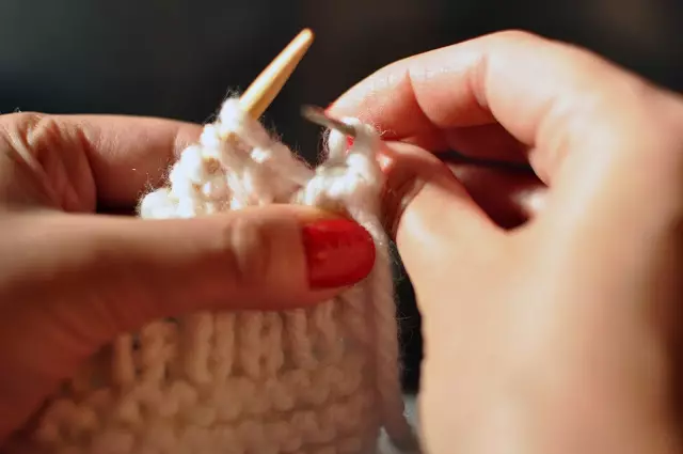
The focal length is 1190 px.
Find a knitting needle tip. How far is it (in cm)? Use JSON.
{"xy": [275, 75], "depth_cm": 24.3}
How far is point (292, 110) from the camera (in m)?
0.319
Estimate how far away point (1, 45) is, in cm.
31.1
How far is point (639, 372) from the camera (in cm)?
19.1
